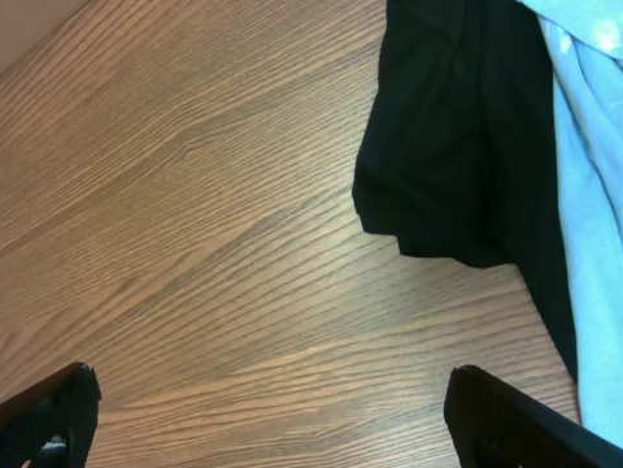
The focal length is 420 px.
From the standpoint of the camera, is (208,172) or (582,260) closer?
(582,260)

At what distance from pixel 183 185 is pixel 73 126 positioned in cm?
13.7

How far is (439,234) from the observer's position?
0.314 m

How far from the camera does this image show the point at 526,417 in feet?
0.232

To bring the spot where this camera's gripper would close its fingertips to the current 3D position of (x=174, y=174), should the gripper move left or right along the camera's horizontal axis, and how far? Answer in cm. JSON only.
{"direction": "left", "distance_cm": 11.7}

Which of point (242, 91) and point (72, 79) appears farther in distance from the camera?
point (72, 79)

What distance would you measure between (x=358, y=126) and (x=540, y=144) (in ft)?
0.407

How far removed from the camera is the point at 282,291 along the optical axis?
1.207 ft

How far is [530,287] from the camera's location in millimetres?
308

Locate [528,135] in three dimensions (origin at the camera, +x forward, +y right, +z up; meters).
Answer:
(0.288, 0.141, 0.064)

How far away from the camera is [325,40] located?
13.04 inches

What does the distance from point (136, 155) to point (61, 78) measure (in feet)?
0.379

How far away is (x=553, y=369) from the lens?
0.324m

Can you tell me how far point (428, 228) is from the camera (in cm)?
31.5

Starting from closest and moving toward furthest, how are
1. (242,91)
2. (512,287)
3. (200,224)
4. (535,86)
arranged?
(535,86) → (512,287) → (242,91) → (200,224)

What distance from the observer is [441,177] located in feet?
1.008

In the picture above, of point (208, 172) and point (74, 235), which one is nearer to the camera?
point (208, 172)

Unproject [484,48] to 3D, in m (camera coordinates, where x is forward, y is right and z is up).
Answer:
(0.290, 0.114, 0.123)

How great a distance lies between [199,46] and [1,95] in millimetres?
239

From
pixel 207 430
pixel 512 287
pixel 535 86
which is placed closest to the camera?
pixel 535 86

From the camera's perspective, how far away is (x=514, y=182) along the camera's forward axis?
0.292 meters

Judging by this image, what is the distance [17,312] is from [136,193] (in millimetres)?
220

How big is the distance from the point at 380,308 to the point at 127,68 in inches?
12.32

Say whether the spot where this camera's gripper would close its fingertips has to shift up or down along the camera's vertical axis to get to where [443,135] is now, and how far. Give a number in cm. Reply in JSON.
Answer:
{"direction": "up", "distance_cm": 10.3}

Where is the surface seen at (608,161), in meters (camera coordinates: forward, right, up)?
(0.272, 0.179, 0.044)

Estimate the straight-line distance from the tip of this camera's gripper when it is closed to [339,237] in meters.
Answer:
0.259

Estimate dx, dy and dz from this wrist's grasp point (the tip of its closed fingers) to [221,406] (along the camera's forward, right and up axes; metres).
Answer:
(0.304, -0.078, -0.131)
